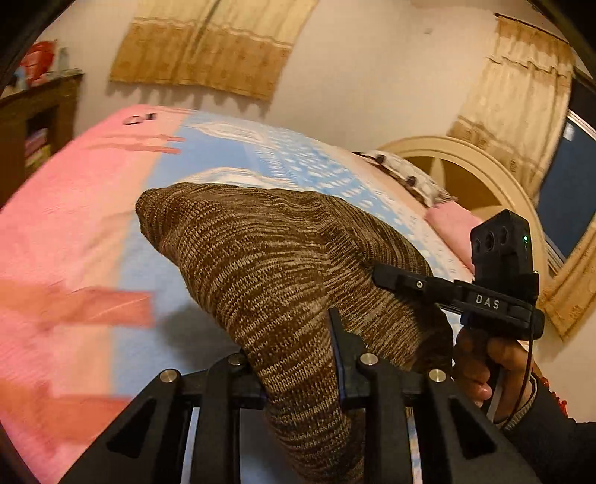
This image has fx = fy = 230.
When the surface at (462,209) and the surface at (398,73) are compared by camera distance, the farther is the surface at (398,73).
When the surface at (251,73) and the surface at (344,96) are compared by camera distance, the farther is the surface at (344,96).
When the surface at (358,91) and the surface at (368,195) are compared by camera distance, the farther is the surface at (358,91).
